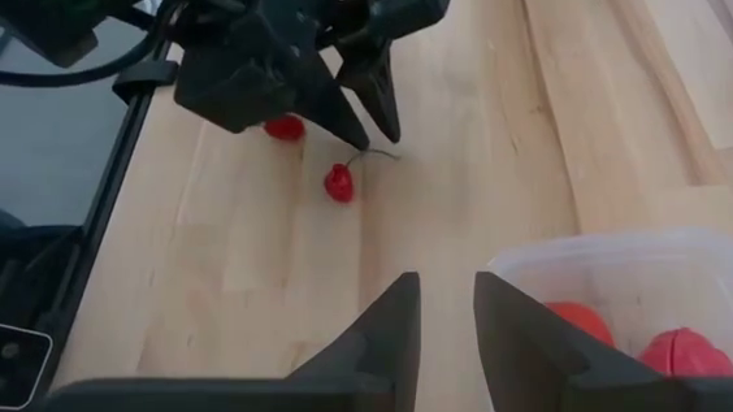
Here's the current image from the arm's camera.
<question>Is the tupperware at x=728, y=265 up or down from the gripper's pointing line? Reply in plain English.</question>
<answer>The gripper should go down.</answer>
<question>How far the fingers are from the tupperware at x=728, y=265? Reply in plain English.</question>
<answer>Close to 207 mm.</answer>
